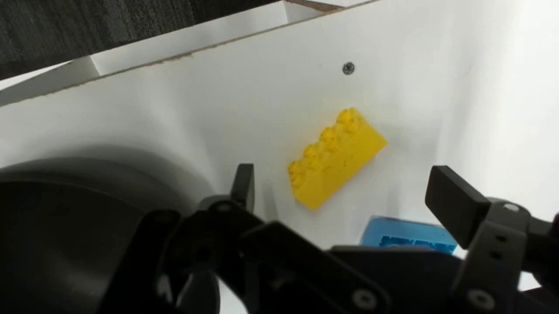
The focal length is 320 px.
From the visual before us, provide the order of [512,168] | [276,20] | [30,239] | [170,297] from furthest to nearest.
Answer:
[276,20]
[512,168]
[30,239]
[170,297]

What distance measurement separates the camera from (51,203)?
23.5 cm

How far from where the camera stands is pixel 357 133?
25.2 centimetres

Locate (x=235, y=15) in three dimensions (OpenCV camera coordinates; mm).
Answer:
(-72, -233, 520)

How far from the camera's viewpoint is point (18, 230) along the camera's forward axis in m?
0.23

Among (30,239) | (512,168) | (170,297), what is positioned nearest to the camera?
(170,297)

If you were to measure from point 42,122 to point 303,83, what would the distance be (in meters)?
0.20

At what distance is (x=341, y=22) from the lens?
23.5 cm

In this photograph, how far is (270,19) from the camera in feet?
1.72

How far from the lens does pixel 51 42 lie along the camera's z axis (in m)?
1.00

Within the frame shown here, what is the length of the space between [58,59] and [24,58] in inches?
4.01

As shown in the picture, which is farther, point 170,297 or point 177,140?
point 177,140

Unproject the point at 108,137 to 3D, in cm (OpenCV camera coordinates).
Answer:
(-13.4, -1.7, 25.1)

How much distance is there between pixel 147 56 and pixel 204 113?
1.146ft

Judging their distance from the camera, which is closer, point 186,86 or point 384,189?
point 186,86

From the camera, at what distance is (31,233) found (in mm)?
240

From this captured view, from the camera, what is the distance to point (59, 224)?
0.801 feet

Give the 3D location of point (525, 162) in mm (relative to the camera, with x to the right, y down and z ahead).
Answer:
(228, 3, 298)

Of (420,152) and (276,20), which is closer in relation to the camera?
(420,152)

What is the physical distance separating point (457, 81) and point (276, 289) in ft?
0.82

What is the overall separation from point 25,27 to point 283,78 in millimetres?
1116

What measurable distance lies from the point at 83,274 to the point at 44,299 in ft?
0.10

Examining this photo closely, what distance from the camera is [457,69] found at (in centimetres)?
25.8
